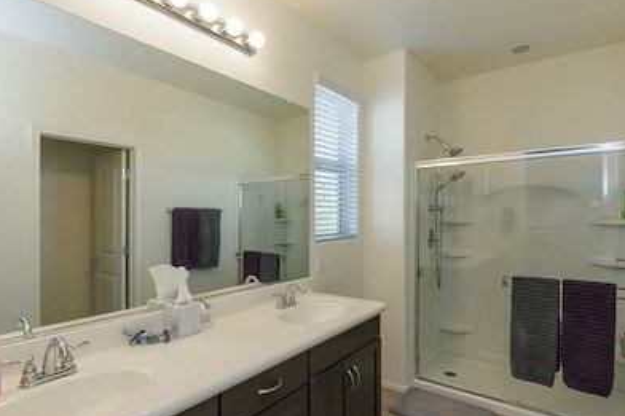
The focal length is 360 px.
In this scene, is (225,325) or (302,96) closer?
(225,325)

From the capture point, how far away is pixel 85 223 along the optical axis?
1322 mm

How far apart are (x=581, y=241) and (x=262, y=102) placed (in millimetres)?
2366

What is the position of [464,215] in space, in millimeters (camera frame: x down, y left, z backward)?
(72, -1273, -2904)

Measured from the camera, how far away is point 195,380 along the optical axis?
1042mm

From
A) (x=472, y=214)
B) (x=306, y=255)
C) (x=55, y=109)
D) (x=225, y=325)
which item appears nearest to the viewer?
(x=55, y=109)

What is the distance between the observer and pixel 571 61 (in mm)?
2748

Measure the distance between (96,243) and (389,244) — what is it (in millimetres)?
1920

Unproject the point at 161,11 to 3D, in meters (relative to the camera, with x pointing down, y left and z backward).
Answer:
(-0.82, 0.62, -1.54)

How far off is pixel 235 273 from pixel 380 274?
128 centimetres

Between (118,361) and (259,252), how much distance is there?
0.89 m

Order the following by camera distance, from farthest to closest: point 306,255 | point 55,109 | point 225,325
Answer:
point 306,255 → point 225,325 → point 55,109

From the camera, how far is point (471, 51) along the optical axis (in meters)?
2.71

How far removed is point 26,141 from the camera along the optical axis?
1.20m

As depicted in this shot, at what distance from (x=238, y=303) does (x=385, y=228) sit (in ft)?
4.33

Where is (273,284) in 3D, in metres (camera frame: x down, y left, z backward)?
(0.44, 0.21, -2.04)

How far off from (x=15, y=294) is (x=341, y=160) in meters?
1.98

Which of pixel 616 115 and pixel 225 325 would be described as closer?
pixel 225 325

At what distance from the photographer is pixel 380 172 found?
2.75 m

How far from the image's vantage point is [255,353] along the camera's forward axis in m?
1.25

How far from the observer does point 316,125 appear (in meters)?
2.39

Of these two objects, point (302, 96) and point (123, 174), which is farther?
point (302, 96)

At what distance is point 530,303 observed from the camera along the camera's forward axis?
2260mm
